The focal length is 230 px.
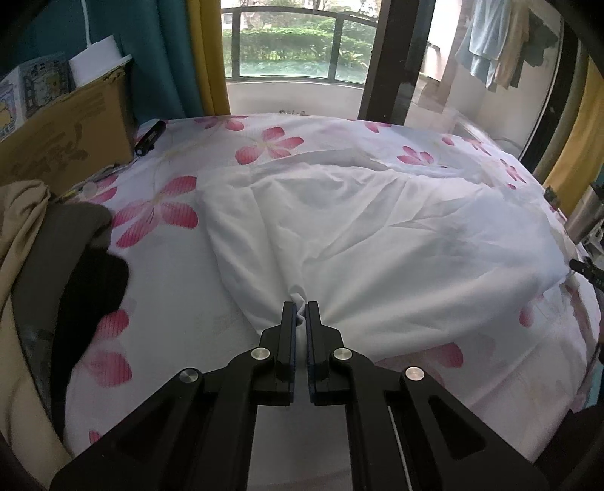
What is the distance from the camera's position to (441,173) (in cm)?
30.1

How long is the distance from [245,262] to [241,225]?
35mm

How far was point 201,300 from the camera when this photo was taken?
147 mm

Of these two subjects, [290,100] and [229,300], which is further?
[290,100]

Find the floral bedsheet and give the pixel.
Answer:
(159,287)

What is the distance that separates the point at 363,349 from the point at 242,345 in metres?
0.073

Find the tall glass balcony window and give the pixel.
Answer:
(298,49)

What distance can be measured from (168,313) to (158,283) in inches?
1.05

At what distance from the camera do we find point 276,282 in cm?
15.0

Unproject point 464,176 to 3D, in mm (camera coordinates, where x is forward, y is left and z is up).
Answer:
(312, -284, 122)

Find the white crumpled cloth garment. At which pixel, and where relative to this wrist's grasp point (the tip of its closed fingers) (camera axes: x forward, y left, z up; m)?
(378,242), offset (0.045, -0.062, 0.039)

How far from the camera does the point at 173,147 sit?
0.870ft

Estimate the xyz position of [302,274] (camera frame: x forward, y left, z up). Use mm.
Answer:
(153, -2, -18)

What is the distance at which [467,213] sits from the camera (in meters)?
0.206

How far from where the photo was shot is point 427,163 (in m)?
0.314

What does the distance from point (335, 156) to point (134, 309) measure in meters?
0.269

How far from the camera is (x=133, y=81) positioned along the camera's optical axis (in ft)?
0.764

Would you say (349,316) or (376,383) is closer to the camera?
(376,383)

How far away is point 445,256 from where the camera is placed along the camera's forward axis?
6.73 inches
